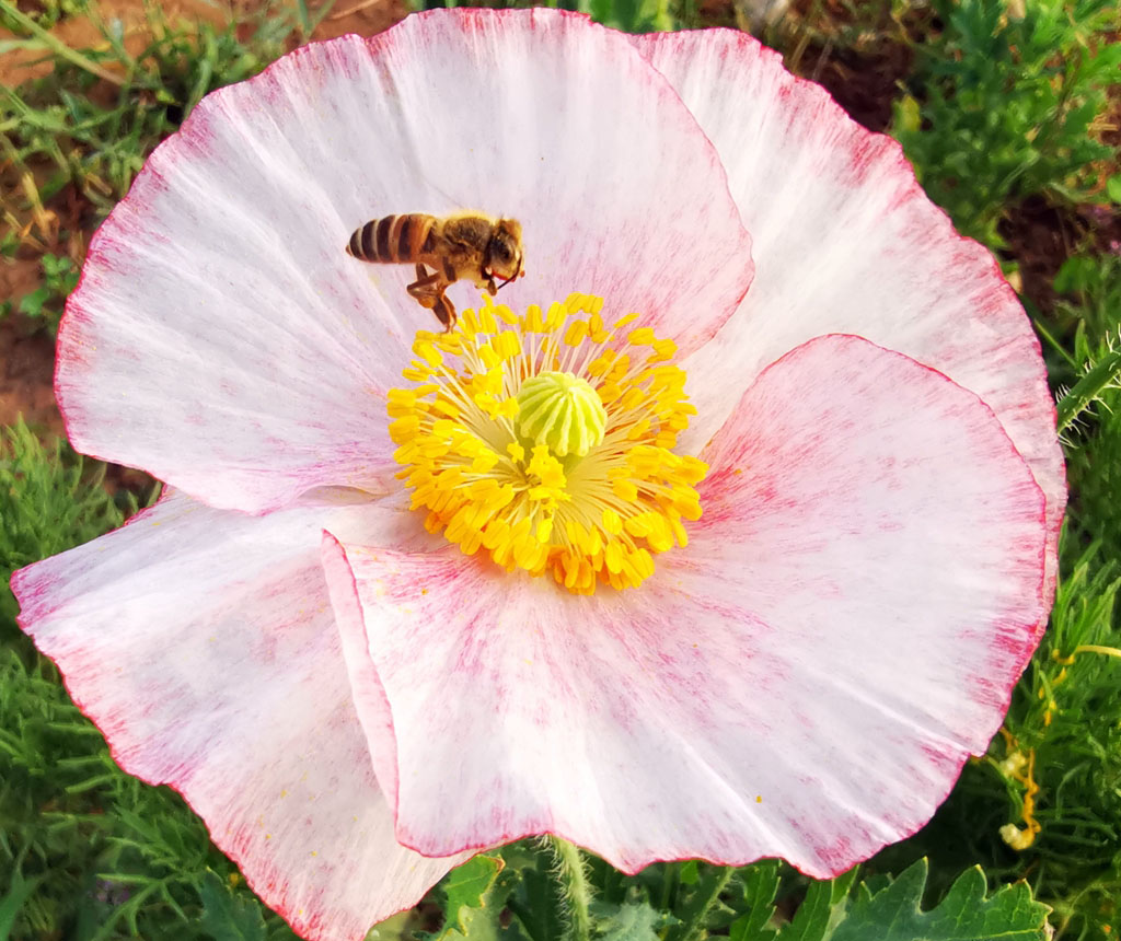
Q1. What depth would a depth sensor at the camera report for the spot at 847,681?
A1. 4.2 inches

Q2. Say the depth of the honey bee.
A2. 4.7 inches

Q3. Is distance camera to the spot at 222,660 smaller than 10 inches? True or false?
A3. true

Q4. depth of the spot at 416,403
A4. 4.7 inches

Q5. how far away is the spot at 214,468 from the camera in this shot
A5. 4.6 inches

